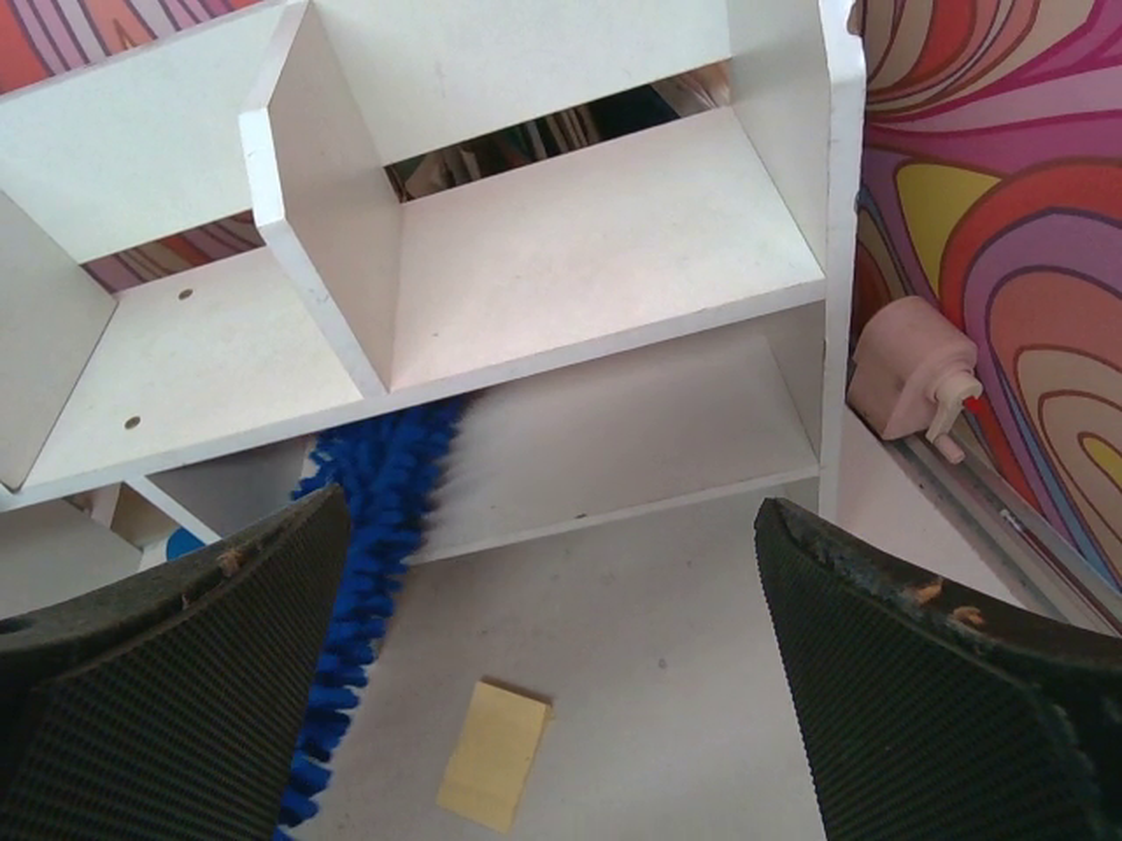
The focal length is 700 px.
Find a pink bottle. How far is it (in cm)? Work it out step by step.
Position in the image: (914, 384)
Edges: (896, 437), (941, 314)
Apparent size = √((941 − 896)² + (437 − 314)²) = 131 px
True size ≈ 9.1 cm
Depth = focal length × true size ÷ apparent size = 700 × 9.1 ÷ 131 = 48.6 cm
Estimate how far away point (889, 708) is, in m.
0.090
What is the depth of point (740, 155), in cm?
32.9
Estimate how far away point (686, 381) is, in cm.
42.2
